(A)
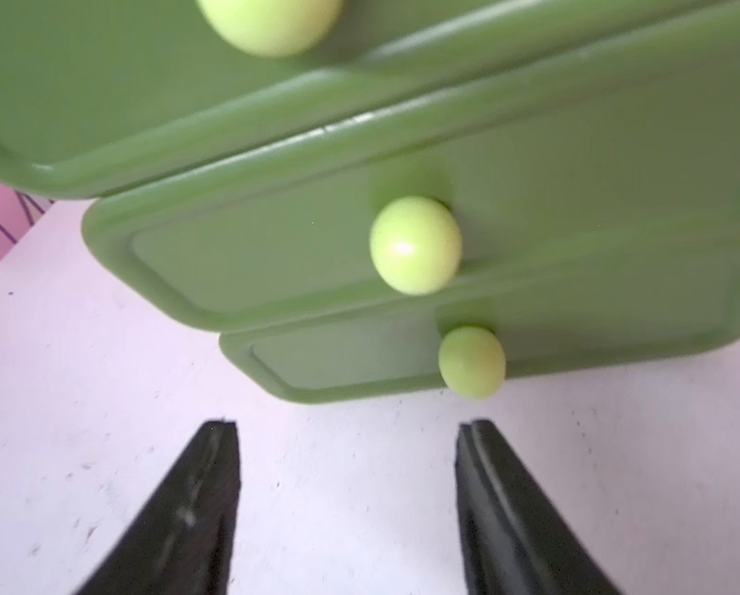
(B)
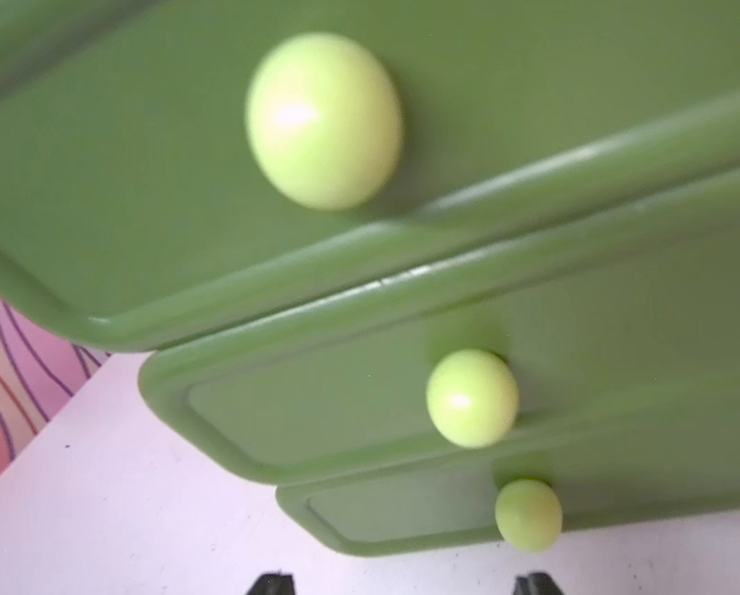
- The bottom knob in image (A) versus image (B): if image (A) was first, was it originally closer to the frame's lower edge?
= no
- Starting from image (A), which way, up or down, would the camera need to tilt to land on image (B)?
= up
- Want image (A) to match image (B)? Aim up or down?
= up
